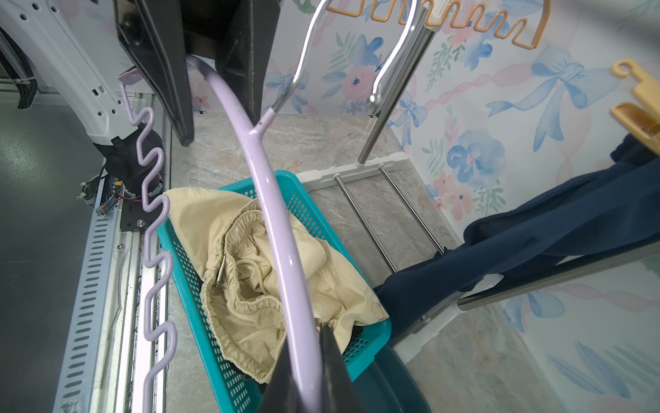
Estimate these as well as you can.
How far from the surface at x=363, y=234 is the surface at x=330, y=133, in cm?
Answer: About 34.7 cm
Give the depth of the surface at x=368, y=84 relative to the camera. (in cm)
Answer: About 84.3 cm
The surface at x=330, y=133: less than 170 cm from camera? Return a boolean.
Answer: True
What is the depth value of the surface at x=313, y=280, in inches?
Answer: About 15.5 in
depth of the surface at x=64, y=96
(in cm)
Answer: About 32.9 cm
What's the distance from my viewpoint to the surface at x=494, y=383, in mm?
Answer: About 476 mm
